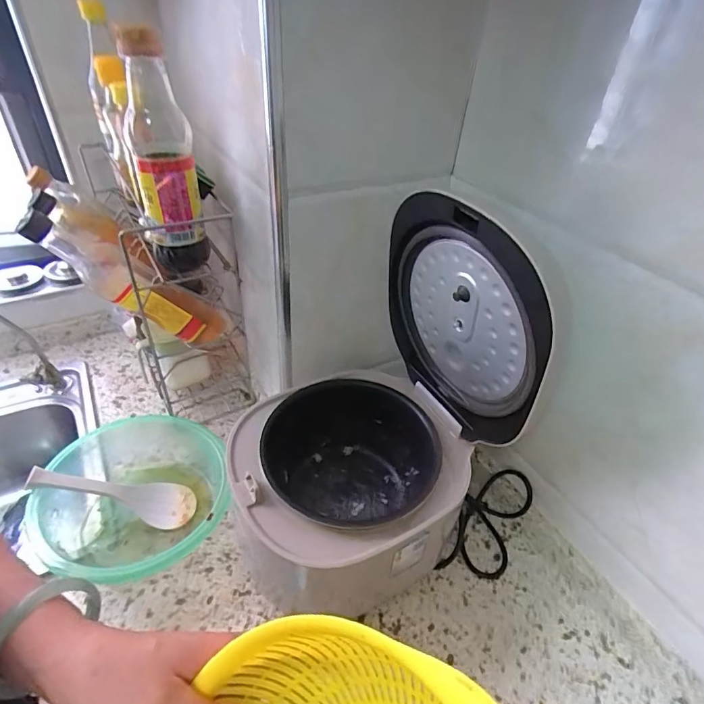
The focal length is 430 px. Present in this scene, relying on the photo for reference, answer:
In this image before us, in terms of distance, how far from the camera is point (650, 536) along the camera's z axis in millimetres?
455

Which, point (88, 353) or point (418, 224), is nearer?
point (418, 224)

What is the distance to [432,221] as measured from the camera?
1.388 ft

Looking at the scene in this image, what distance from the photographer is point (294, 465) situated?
0.593m

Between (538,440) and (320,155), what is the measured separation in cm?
42.3

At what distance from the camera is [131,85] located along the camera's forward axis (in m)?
0.412

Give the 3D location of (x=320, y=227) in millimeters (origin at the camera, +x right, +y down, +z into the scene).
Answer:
(-36, -144, 498)

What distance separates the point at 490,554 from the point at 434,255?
0.403 metres

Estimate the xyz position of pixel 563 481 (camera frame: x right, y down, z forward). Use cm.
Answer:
(26.2, 16.0, 53.5)

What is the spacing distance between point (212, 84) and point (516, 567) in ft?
2.301

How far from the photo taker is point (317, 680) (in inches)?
10.71

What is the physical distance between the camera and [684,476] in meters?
0.399

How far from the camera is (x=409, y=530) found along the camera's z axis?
42.9cm

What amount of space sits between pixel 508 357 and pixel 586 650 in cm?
36.8

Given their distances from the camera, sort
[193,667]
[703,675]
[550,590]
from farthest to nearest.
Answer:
1. [550,590]
2. [703,675]
3. [193,667]

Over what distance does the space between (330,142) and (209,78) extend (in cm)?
17.9

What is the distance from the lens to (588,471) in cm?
49.6

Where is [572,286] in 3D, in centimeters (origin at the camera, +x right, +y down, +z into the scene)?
(21.3, -6.4, 41.8)

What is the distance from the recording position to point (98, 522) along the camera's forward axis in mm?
565

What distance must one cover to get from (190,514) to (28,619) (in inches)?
13.52

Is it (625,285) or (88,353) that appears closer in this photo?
(625,285)

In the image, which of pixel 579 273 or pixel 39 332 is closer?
pixel 579 273

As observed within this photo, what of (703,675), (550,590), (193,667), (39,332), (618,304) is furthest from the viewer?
(39,332)
